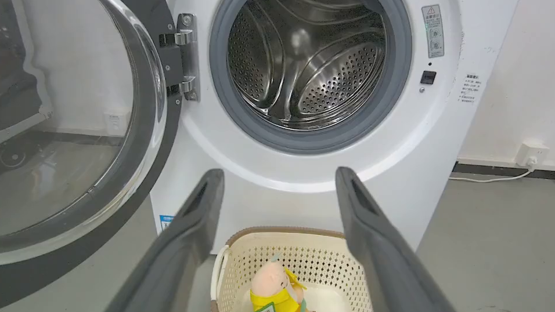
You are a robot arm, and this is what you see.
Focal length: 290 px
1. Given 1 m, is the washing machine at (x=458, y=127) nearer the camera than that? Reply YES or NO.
YES
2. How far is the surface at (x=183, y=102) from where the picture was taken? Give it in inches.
Approximately 20.5 in.
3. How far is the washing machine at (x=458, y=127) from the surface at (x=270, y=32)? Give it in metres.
That's roughly 0.526 m.
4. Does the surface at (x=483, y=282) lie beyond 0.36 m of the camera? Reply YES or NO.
YES
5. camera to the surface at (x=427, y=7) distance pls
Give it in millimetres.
426 mm or so.
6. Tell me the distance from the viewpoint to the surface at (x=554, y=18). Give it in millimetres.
Close to 864 mm.
